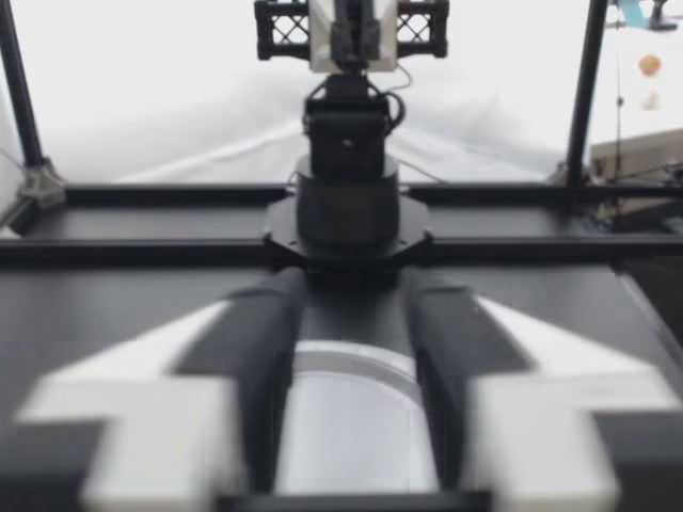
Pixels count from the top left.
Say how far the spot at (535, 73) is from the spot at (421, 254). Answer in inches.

17.1 in.

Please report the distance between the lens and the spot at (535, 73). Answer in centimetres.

105.4 cm.

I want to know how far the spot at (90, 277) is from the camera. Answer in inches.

29.9 in.

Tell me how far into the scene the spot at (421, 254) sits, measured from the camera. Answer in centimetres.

78.7 cm.

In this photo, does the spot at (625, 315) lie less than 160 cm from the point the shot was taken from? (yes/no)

Yes.

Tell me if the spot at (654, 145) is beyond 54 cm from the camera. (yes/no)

Yes.

